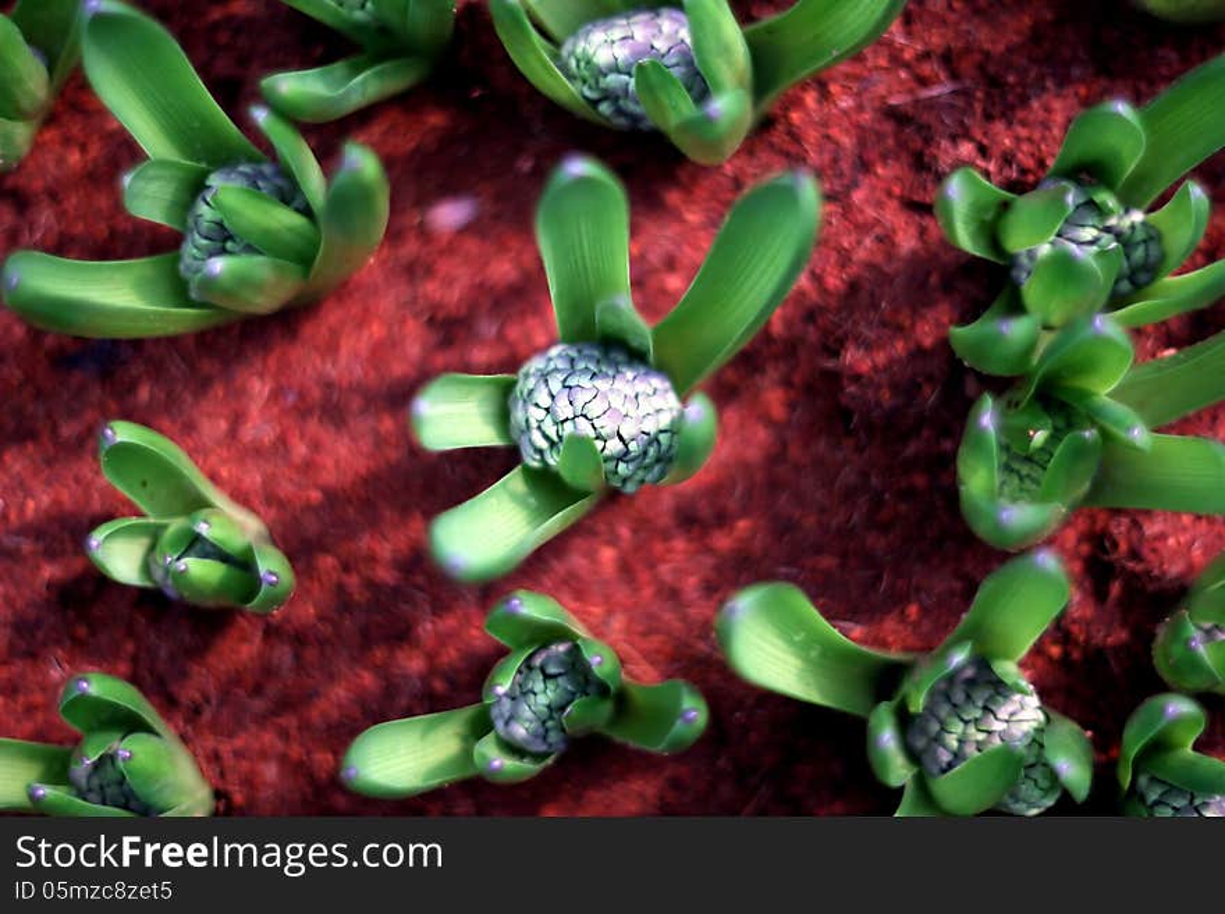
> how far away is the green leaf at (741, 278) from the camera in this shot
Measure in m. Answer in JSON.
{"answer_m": 0.36}
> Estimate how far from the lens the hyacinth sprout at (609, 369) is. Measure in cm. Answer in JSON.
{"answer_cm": 38}
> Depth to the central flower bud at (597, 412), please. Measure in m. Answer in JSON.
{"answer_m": 0.38}
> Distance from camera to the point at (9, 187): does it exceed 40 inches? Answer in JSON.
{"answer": false}
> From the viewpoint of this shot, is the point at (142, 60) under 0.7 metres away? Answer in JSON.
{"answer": true}
